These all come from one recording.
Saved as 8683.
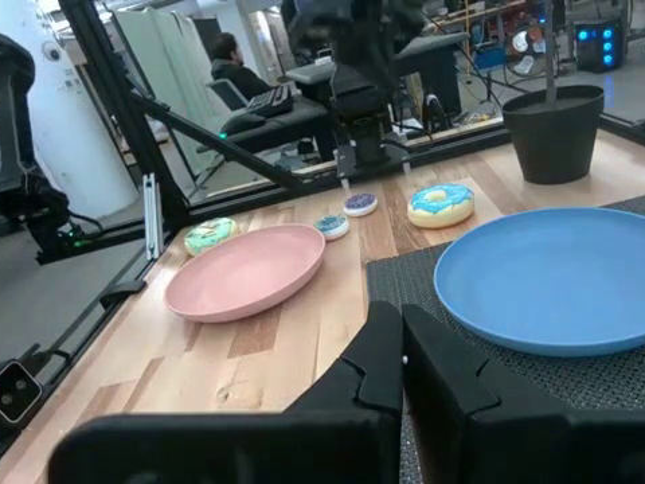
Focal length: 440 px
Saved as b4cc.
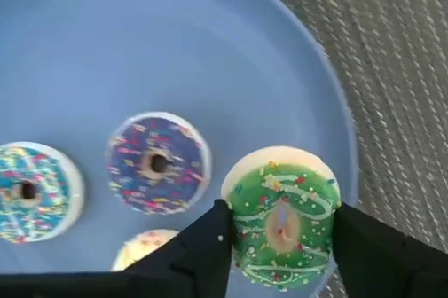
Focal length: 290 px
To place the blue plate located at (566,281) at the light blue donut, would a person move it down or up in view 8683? up
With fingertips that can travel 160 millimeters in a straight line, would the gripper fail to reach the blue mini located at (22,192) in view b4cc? no
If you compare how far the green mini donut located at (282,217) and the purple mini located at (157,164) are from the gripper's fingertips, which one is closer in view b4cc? the green mini donut
